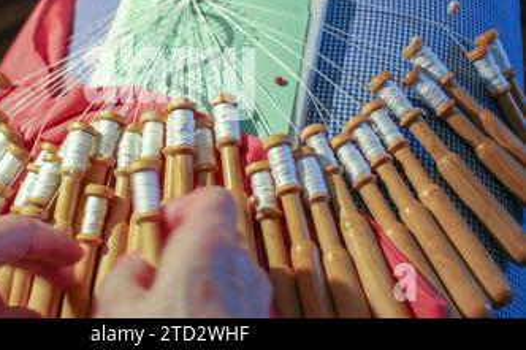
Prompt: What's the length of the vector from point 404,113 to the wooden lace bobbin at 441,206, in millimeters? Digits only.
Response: 59

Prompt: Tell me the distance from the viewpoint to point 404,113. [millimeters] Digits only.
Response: 518

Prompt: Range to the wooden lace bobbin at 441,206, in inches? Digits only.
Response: 18.9

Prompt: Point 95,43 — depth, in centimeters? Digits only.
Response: 61.9

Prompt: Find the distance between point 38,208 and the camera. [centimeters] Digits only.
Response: 51.2

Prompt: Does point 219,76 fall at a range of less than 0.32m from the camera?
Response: no

